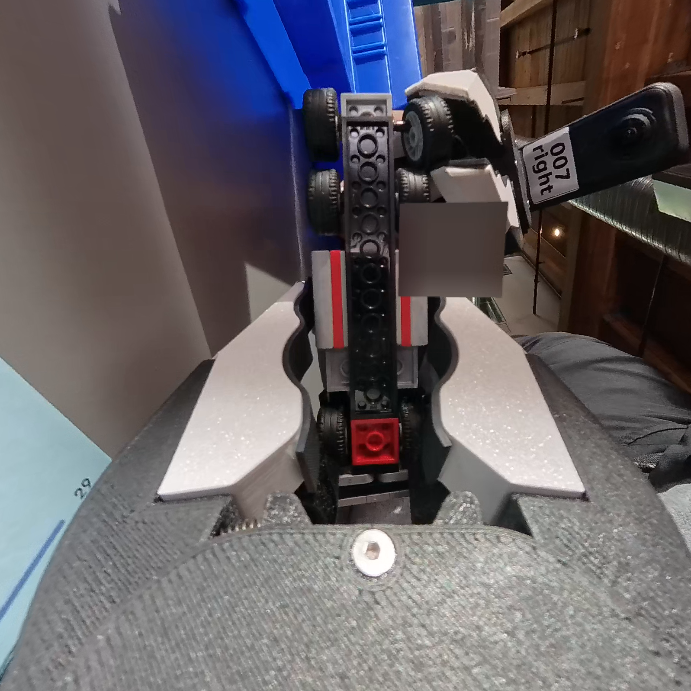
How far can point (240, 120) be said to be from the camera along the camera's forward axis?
17.2cm

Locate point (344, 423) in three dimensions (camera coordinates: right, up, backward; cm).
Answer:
(0.0, -2.6, -12.0)

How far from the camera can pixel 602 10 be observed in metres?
2.580

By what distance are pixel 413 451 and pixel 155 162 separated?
0.124 meters

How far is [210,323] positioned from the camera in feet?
0.430

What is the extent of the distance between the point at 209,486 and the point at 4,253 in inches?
2.25

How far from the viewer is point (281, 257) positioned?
0.682ft

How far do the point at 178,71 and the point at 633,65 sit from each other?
4.309m

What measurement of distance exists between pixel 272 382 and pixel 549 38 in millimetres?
6801

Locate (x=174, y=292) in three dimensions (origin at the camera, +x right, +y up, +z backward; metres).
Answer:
(-0.053, 0.017, -0.113)

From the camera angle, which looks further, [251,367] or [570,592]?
[251,367]

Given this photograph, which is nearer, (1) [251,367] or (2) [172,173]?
(1) [251,367]

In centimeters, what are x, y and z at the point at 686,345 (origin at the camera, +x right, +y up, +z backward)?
(317.0, -0.2, -300.4)

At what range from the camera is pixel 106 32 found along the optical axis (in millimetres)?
95

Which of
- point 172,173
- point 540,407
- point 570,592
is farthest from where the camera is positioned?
point 172,173

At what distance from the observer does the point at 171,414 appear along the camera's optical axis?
81 millimetres

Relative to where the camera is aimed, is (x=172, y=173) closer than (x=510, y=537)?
No

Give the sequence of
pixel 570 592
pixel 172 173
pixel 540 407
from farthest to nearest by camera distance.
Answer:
pixel 172 173, pixel 540 407, pixel 570 592

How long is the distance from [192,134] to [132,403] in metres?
0.101

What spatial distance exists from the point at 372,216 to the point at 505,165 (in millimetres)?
136

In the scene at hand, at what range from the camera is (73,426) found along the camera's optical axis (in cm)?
7.8

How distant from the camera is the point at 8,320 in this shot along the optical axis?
6.8 cm

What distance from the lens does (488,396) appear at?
3.12 inches
